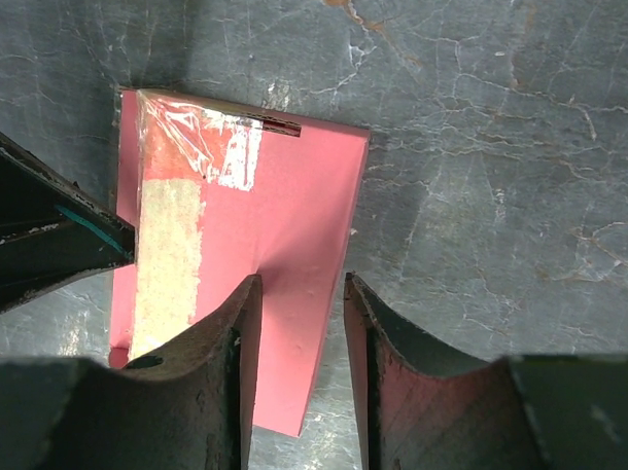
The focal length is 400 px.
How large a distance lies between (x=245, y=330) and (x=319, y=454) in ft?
0.434

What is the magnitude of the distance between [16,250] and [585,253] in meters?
0.202

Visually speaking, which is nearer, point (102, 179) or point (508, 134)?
point (508, 134)

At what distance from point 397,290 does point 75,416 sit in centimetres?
14.7

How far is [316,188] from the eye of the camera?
138mm

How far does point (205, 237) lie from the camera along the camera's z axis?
5.89 inches

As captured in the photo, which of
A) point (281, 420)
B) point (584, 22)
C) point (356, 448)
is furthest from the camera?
point (356, 448)

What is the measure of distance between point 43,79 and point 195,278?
11.2 cm

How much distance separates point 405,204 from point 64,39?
157 millimetres

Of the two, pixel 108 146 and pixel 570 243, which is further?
pixel 108 146

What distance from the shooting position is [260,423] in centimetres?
17.1

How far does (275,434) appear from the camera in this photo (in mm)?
203

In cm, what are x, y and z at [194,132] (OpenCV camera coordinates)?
(-4.2, -3.6, 13.9)

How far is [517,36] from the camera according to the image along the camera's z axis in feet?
0.451

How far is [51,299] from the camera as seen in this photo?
0.670 feet

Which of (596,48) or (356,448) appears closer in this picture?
(596,48)

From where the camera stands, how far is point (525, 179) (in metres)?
0.150

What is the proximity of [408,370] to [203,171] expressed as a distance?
0.342 ft

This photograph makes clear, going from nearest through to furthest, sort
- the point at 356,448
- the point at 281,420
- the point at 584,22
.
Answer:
1. the point at 584,22
2. the point at 281,420
3. the point at 356,448

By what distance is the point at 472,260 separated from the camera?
0.530 feet

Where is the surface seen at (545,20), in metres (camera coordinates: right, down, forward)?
(0.078, -0.072, 0.135)

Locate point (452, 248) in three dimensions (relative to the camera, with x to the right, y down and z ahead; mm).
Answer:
(55, 5, 161)

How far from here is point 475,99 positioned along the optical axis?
145 mm
